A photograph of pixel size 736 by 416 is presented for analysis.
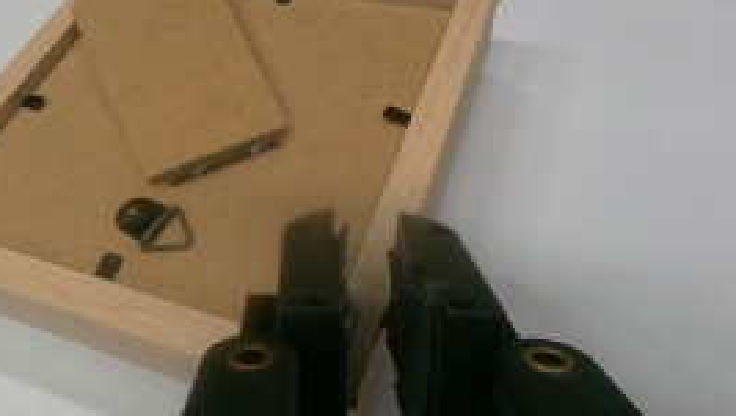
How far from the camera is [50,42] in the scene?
0.164m

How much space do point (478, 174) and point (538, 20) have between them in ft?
0.224

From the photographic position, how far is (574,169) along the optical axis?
0.546 ft

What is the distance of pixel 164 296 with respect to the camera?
0.106 meters

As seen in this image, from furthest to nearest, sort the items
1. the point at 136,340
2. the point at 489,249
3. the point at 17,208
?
the point at 489,249 → the point at 17,208 → the point at 136,340

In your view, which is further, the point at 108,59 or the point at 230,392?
the point at 108,59

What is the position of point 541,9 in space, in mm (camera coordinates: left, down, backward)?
(-56, -65, -206)

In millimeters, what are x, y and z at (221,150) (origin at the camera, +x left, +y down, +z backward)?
(32, -12, -128)

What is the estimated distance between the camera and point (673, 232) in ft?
0.502

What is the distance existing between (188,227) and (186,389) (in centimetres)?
4.0

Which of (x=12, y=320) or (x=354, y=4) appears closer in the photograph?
(x=12, y=320)

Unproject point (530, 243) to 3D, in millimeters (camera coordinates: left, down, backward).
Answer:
(-40, 9, -153)

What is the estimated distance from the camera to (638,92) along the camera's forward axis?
0.598 feet

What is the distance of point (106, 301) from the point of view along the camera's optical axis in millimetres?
101

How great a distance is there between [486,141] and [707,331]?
7.1 centimetres

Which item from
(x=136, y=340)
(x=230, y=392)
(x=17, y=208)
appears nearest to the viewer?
(x=230, y=392)

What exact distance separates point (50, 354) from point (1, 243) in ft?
0.113

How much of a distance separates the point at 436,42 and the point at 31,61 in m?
0.111

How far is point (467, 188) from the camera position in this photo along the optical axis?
16.3 centimetres

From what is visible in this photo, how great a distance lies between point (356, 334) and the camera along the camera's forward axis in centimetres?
9.7

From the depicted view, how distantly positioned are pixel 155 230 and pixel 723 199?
0.137 m

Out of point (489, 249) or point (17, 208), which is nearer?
point (17, 208)

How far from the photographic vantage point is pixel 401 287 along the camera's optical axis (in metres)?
0.091
